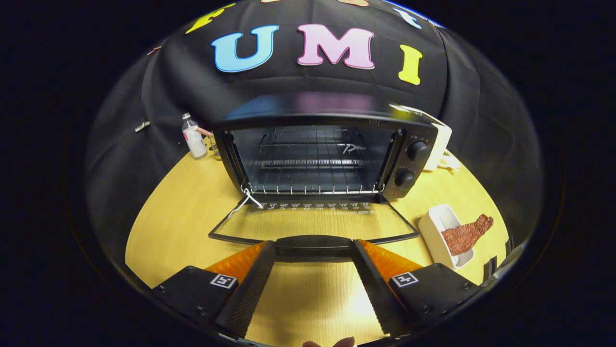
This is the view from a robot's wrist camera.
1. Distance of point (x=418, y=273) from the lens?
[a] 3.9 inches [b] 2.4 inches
[b]
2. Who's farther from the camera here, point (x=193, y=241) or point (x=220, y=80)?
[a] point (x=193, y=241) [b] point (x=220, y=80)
[b]
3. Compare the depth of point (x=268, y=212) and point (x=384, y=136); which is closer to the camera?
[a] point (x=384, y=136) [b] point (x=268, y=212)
[a]
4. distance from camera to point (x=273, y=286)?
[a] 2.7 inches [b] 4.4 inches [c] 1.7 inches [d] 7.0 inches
[d]
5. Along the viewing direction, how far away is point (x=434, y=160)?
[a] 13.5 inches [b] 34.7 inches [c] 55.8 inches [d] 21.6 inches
[a]
